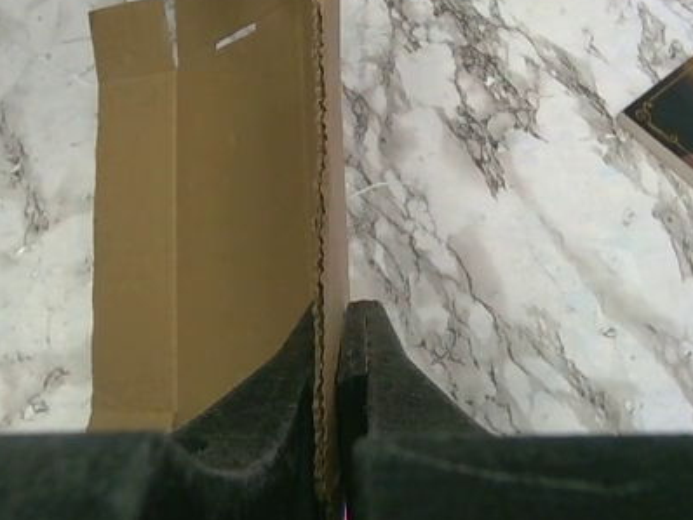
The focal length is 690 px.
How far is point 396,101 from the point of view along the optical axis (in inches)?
17.32

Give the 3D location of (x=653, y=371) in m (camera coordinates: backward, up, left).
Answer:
(-0.368, -0.061, -0.167)

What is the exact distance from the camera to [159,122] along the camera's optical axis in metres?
0.352

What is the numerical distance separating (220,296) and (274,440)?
248 mm

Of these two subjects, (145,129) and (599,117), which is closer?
(145,129)

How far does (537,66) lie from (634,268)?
15.8 centimetres

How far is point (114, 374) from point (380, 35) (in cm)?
27.9

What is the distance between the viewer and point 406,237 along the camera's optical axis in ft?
1.299

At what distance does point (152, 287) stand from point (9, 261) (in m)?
0.094

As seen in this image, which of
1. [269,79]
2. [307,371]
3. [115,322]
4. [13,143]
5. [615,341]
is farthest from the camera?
[13,143]

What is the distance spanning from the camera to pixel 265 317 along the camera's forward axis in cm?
30.1

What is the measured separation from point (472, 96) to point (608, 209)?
0.114 metres

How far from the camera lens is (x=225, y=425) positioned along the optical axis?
0.082 metres

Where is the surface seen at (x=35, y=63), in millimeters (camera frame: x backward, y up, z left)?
(-436, 125, 197)

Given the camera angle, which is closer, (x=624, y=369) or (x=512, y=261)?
(x=624, y=369)

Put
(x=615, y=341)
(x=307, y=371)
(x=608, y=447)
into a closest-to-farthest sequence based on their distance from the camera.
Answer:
1. (x=608, y=447)
2. (x=307, y=371)
3. (x=615, y=341)

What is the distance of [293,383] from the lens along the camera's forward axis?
9.6 cm

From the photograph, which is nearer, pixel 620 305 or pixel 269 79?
pixel 269 79

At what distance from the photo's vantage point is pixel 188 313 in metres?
0.328

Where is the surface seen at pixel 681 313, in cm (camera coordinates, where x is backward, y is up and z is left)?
(-38.4, -3.1, -19.2)

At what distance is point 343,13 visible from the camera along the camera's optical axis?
1.549 feet

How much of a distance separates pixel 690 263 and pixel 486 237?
124mm

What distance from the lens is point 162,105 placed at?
0.352 meters
